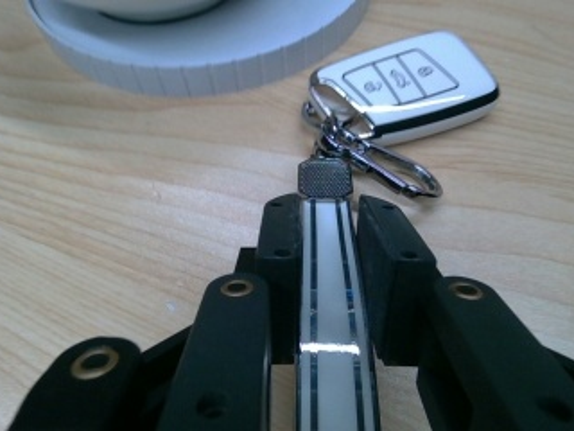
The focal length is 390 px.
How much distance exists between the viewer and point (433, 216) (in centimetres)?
13.3

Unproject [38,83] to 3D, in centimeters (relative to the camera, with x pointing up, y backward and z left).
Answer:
(5.7, -17.0, 10.7)

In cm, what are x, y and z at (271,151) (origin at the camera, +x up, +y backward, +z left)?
(2.4, -14.8, 0.6)

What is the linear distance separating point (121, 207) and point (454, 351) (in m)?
0.117

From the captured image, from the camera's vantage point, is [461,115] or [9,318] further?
[461,115]

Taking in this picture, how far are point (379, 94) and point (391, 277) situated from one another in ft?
0.283

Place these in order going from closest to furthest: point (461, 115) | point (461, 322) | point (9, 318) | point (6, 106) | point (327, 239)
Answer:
point (461, 322) < point (327, 239) < point (9, 318) < point (461, 115) < point (6, 106)

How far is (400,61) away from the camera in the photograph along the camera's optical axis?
0.145m

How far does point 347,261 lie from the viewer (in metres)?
0.092

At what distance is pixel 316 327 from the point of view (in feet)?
0.257

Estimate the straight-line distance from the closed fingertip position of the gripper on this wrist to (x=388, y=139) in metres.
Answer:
0.051

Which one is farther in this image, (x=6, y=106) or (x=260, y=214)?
(x=6, y=106)

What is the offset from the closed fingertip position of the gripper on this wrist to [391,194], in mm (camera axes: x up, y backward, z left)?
(14, -25, -25)

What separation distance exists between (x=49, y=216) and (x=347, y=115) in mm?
110

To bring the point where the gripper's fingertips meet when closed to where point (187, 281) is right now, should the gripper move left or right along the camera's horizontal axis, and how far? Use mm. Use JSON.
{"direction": "left", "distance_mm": 43}

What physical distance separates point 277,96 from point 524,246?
0.354ft

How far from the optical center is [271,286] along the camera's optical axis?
7.8 cm

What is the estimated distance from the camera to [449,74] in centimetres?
14.3

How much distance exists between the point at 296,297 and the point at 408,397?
0.170 feet

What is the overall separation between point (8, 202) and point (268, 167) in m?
0.094

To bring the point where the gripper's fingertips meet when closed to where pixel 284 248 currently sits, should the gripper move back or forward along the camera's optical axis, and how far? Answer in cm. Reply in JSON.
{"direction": "back", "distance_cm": 3.2}

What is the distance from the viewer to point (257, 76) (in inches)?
6.29

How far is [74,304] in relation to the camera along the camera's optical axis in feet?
0.399

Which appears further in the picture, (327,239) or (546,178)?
(546,178)

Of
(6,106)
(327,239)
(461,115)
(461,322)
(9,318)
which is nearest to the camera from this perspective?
(461,322)

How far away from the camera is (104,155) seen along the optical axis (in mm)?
149

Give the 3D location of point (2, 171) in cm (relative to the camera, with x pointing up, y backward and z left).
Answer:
(1.6, -14.8, 10.6)
